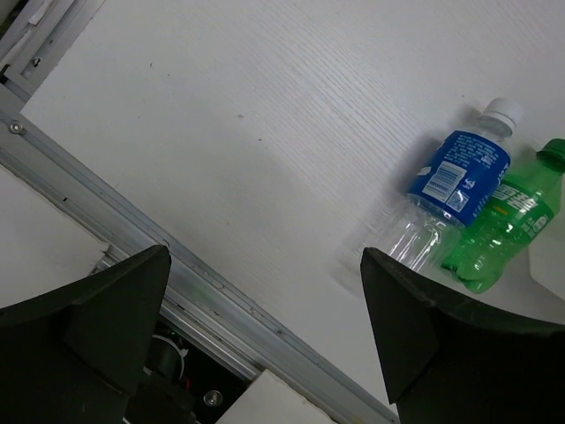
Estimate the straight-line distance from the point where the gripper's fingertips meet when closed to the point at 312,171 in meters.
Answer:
0.205

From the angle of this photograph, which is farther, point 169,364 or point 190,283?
point 190,283

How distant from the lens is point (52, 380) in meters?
0.074

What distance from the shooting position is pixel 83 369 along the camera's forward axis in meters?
0.086

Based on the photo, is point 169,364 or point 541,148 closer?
point 169,364

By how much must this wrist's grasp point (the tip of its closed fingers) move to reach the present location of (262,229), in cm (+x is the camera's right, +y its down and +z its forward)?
(-0.8, -0.3, 19.9)

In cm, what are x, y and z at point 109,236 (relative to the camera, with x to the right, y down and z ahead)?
(-16.6, 2.1, 34.4)

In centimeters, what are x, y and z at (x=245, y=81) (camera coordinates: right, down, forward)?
(-2.8, -12.5, 32.3)

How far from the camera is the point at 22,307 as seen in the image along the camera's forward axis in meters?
0.081

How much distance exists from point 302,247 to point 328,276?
42 mm

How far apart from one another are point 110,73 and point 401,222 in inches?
12.38

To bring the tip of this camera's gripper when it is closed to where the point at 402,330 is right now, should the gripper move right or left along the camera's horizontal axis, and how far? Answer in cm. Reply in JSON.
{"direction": "right", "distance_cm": 4.3}

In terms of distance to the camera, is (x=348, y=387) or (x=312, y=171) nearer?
(x=312, y=171)

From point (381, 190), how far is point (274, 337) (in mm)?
191

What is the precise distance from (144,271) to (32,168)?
28.8cm

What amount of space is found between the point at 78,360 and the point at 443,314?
87 mm

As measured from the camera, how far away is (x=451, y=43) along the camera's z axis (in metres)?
0.326

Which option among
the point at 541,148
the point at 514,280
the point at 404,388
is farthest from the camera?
the point at 514,280

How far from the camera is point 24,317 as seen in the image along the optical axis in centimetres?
7.1

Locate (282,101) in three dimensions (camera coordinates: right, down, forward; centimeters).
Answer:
(0.6, -10.8, 32.8)

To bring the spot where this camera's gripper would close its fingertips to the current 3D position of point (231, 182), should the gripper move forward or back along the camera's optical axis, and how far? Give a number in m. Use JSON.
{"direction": "forward", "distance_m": 0.190}

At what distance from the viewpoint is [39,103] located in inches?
12.53

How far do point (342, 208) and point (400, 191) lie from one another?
62 mm

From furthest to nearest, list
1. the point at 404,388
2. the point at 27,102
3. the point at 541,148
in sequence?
1. the point at 541,148
2. the point at 27,102
3. the point at 404,388

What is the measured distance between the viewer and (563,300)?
380 millimetres

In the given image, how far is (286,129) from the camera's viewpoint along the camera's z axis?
0.333 m

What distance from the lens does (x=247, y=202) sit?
1.126 feet
